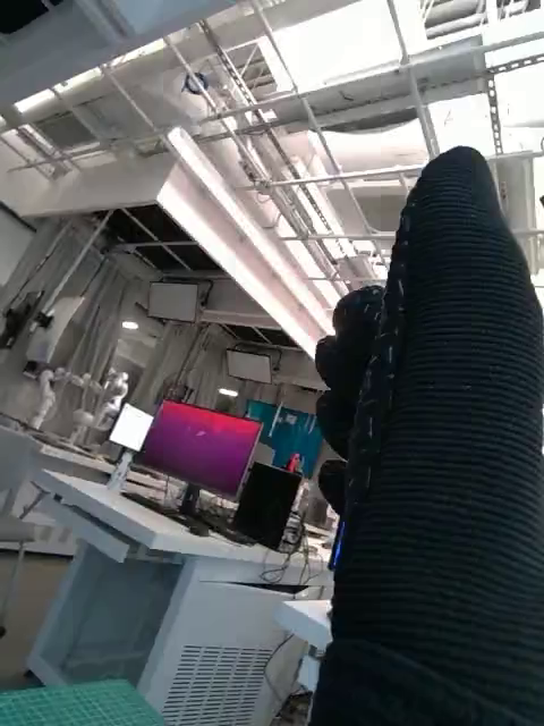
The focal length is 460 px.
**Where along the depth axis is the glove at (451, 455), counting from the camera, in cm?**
6.2

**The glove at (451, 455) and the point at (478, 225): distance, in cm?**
3.9

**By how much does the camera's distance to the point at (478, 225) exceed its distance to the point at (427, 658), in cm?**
2.2

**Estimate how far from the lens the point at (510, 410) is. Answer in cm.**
6.3

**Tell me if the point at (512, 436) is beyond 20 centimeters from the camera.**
no

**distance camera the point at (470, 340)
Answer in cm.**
6.6

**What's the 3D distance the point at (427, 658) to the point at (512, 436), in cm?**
3.0

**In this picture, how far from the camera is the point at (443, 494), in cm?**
6.1

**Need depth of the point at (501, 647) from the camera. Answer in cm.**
5.2

